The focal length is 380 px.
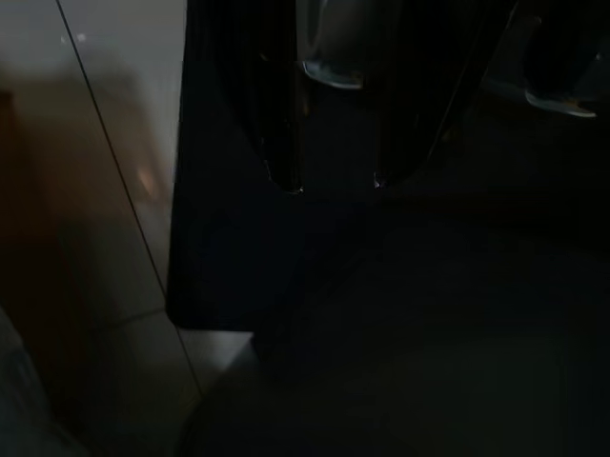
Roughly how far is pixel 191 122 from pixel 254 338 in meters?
0.386

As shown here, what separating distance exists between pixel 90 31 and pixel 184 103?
0.548 ft

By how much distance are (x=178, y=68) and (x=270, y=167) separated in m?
0.583

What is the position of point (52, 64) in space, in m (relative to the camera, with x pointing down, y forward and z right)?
(-0.258, 0.564, -0.377)

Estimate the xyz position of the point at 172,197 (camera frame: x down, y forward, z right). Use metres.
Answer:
(-0.062, 0.621, -0.215)

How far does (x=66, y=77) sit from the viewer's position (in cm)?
56.9

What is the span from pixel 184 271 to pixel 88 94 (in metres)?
0.315

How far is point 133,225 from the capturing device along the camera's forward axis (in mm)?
622

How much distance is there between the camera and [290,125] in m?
0.080

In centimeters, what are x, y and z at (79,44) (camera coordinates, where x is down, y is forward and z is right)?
(-28.9, 56.5, -33.8)

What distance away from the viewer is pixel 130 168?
605 mm

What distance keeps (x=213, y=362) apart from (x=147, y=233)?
0.260m

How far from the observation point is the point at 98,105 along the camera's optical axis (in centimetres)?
58.2

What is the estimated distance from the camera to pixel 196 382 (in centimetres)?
69.1

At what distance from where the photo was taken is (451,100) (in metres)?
0.071

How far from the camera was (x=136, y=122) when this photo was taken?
0.594m

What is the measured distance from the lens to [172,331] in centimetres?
66.8
